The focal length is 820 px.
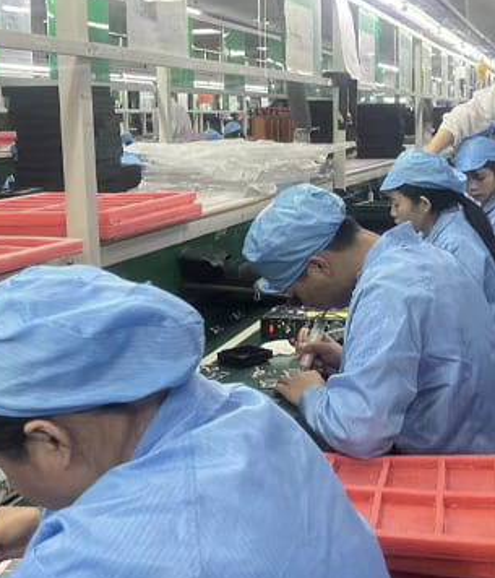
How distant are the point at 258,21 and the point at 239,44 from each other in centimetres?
108

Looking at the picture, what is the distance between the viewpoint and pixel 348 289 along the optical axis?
2.11 m

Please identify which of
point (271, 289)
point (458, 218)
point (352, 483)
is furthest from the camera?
point (458, 218)

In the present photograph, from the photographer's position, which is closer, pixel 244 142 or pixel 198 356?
pixel 198 356

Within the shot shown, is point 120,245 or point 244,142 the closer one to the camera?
point 120,245

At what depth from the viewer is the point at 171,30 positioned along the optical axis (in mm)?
2007

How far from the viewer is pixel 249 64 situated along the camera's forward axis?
2533 millimetres

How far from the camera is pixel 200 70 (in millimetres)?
2137

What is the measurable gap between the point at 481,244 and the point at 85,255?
57.7 inches

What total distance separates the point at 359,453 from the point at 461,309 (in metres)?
0.41

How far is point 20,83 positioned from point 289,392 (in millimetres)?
1905

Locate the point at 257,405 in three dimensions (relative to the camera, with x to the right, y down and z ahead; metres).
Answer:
(0.01, 0.14, 1.01)

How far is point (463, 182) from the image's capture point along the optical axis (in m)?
2.88

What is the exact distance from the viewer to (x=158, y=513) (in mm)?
825

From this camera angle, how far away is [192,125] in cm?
837

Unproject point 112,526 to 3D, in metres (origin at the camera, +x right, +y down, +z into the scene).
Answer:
(-0.13, 0.23, 0.82)

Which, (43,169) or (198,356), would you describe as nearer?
(198,356)

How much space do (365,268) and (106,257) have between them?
592mm

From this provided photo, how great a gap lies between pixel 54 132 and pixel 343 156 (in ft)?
4.52

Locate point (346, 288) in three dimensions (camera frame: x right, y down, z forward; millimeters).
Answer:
(257, -3, 2101)

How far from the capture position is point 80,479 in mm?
981

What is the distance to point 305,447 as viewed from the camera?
1.03m

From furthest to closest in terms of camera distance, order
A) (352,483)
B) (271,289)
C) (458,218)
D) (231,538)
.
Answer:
(458,218), (271,289), (352,483), (231,538)
